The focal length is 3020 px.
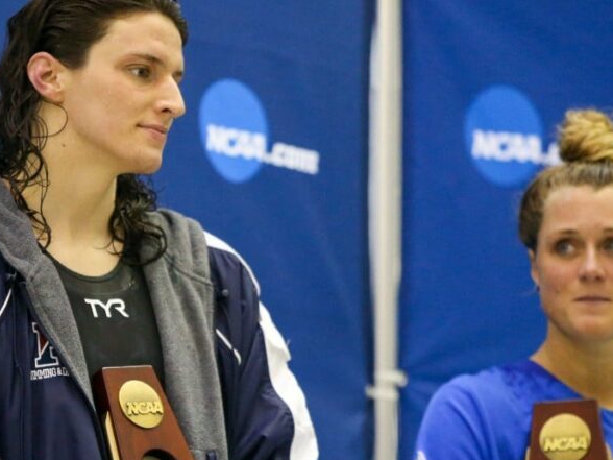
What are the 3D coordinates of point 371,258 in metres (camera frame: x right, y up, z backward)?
(0.15, -0.06, -6.78)

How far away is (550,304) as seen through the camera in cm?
515

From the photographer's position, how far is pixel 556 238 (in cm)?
519

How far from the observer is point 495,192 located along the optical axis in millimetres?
6919

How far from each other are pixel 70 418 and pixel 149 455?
0.16m

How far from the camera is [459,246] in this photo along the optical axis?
6.85 m

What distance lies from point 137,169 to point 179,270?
8.6 inches

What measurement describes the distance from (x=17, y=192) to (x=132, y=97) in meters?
0.22

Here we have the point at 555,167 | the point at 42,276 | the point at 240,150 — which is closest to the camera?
the point at 42,276

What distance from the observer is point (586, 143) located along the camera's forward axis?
543 centimetres

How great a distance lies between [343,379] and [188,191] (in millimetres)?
643

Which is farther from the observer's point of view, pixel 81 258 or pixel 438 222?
pixel 438 222

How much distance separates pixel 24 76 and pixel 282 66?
2.17 m

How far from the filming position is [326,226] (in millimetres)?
6649

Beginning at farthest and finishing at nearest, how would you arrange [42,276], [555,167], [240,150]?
[240,150] → [555,167] → [42,276]

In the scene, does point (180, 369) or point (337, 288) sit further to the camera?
point (337, 288)

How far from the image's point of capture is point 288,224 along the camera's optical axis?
6.51m

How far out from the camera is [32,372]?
4089 millimetres

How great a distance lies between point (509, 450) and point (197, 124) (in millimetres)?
1605

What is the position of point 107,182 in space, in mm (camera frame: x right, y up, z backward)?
(-293, 71, -4447)

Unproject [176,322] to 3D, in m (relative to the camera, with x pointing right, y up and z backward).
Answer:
(-0.19, -0.14, -4.40)

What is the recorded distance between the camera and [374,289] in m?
6.75

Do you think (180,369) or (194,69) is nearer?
(180,369)
